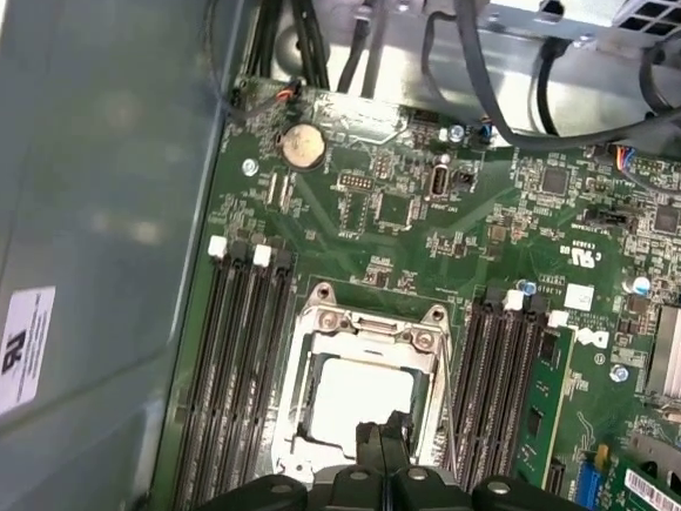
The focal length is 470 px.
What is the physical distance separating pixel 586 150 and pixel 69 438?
24.5 centimetres

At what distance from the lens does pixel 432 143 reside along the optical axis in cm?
22.5

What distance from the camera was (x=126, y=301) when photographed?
0.166 meters

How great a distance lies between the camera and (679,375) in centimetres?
21.3

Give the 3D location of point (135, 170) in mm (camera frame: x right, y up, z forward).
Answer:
(-67, 28, 153)

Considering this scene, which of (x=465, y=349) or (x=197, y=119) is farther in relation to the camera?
(x=465, y=349)

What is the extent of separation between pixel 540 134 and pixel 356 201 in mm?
98

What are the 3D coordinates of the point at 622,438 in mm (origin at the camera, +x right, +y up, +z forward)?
(138, -89, 221)

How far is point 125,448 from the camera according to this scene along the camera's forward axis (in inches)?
7.70

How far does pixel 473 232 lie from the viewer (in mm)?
225

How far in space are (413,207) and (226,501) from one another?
16.0 cm

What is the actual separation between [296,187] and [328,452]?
12.6 centimetres

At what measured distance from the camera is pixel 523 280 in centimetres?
22.3

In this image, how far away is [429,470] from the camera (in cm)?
11.3

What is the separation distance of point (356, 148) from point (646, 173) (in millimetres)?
144

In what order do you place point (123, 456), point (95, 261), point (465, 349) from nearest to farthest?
point (95, 261) < point (123, 456) < point (465, 349)

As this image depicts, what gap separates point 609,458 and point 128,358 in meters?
0.214

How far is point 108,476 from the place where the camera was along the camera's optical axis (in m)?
0.185

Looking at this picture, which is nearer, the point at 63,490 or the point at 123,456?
the point at 63,490

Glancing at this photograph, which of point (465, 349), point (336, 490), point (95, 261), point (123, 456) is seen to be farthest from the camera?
point (465, 349)

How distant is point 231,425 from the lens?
22.2 cm

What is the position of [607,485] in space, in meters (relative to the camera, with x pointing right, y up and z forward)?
(0.121, -0.104, 0.205)
